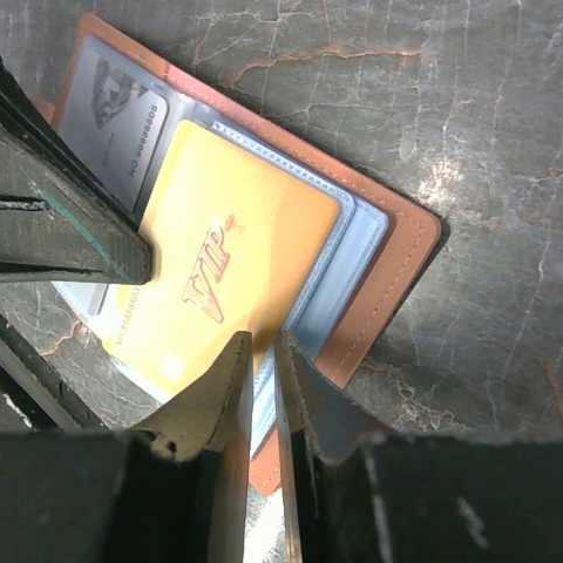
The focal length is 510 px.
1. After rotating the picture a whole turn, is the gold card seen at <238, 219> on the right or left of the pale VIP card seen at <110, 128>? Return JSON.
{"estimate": "right"}
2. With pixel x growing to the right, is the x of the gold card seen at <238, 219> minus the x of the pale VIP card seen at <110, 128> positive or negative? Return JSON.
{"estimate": "positive"}
